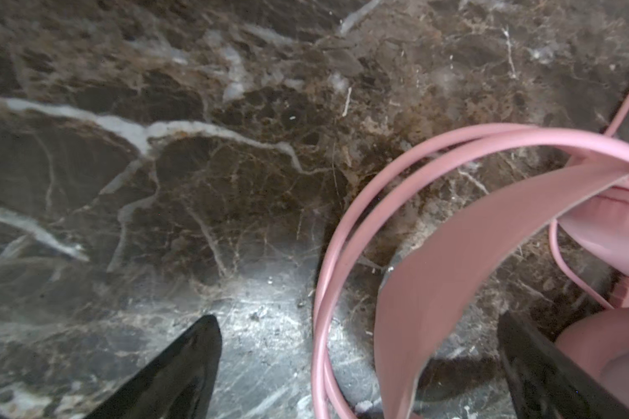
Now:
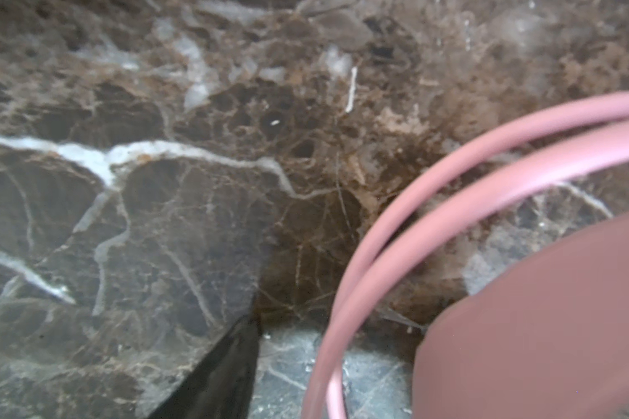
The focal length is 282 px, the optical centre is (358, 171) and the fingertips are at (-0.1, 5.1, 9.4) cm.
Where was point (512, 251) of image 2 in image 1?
[437, 215]
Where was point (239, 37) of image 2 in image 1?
[272, 55]
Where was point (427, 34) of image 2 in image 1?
[395, 74]
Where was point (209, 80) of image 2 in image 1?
[246, 81]
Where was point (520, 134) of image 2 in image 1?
[443, 141]
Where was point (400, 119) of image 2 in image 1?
[376, 125]
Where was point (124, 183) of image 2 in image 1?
[159, 153]
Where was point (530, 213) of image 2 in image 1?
[447, 190]
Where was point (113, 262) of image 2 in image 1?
[137, 221]
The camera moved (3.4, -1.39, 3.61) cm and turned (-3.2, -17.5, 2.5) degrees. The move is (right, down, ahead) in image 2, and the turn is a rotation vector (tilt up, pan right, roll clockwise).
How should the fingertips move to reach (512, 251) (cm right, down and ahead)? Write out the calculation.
Match in image 1: (437, 215)
Lens distortion: small
Corrected for the turn = (437, 215) rotated by (3.2, 17.5, -2.5) degrees = (543, 198)
Disparity in y = 198 - 251 = -53 px
Pixels from centre = 198 - 171 = 27 px
Depth = (focal length * move down - pixels from centre * move ahead) / disparity = (282 * (-1.39) - 27 * 3.61) / (-53) = (-391.98 - 97.47) / (-53) = -489.45 / (-53) = 9.2 cm
Right of the camera = (x - centre x) * depth / focal length = (512 - 358) * 9.2 / 282 = 5.0 cm
Down from the camera = (y - centre y) * depth / focal length = (251 - 171) * 9.2 / 282 = 2.6 cm
Offset = (right, down, depth) - fingertips = (5.0, 2.6, 9.2) - (-0.1, 5.1, 9.4) = (5.1, -2.5, -0.2) cm
Would the fingertips close on that exact spot? no
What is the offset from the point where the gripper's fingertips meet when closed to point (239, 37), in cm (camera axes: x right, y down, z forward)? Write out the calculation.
Match in image 1: (272, 55)
Lens distortion: small
Corrected for the turn = (272, 55) rotated by (3.2, 17.5, -2.5) degrees = (355, 44)
Disparity in x = 355 - 239 = 116 px
Pixels from centre = 355 - 358 = -3 px
Depth = (focal length * move right - pixels from centre * move ahead) / disparity = (282 * 3.4 - (-3) * 3.61) / 116 = (958.8 - (-10.83)) / 116 = 969.63 / 116 = 8.4 cm
Right of the camera: about -3.5 cm
Down from the camera: about -3.7 cm
Offset = (right, down, depth) - fingertips = (-3.5, -3.7, 8.4) - (-0.1, 5.1, 9.4) = (-3.4, -8.8, -1.0) cm
Would the fingertips close on that exact spot? no
